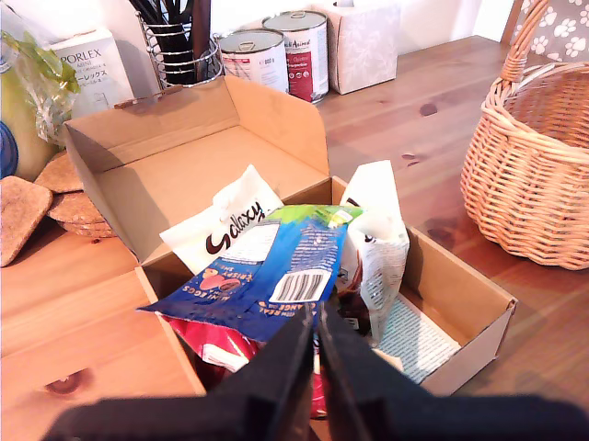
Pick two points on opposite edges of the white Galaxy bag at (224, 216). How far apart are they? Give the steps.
Real span ≈ 10.2 cm
Opposite edges: (176, 255), (266, 183)
Apparent span = √((266 − 176)² + (255 − 183)²) = 115 px
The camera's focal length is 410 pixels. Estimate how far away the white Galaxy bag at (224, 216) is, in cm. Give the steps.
Distance from the camera = focal length × real span / apparent span = 410 × 10.2 / 115 = 36.4 cm
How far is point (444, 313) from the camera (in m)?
0.336
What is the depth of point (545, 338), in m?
0.328
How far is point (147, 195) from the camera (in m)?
0.428
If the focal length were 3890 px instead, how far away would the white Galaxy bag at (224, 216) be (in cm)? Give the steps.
Distance from the camera = focal length × real span / apparent span = 3890 × 10.2 / 115 = 345.0 cm
